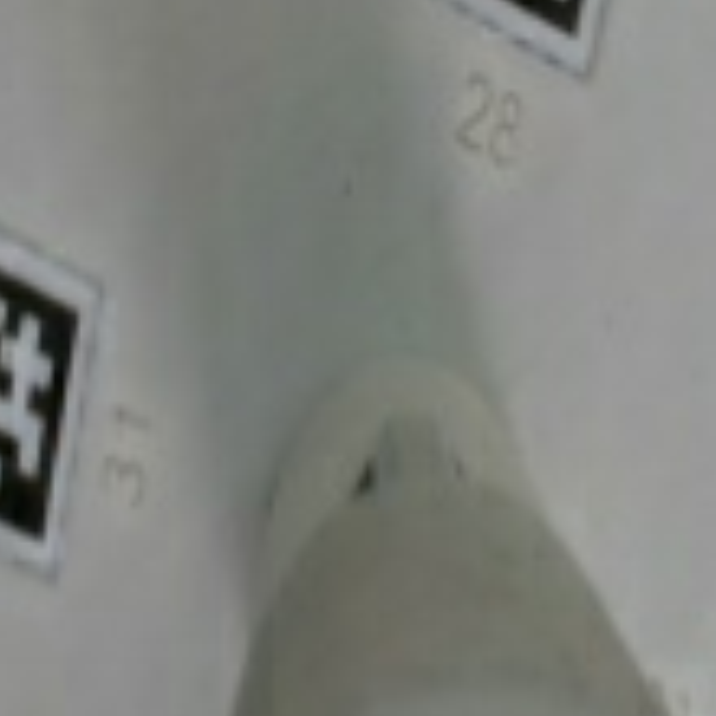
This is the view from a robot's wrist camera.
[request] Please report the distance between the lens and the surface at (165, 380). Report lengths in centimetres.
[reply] approximately 14.9 cm
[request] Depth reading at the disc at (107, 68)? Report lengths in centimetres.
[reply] approximately 14.5 cm
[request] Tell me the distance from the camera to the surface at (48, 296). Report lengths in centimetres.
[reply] approximately 14.7 cm
